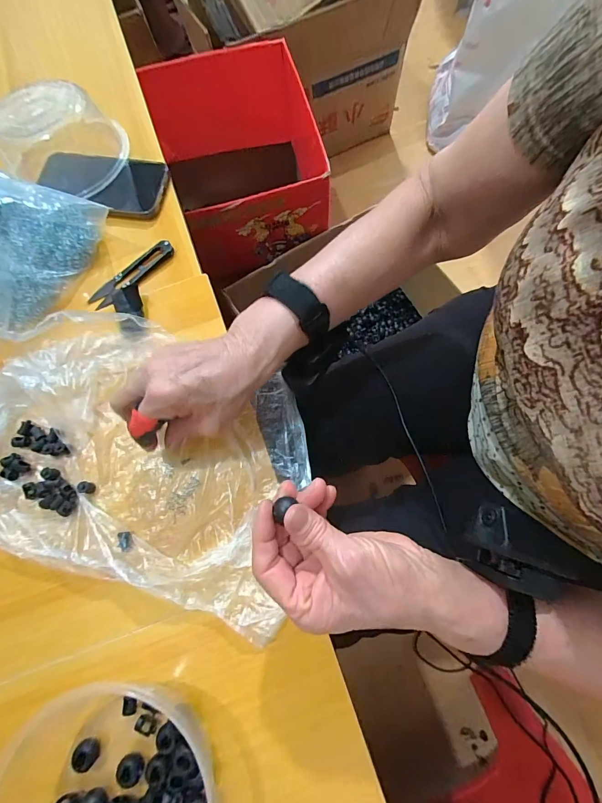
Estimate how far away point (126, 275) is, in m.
0.375
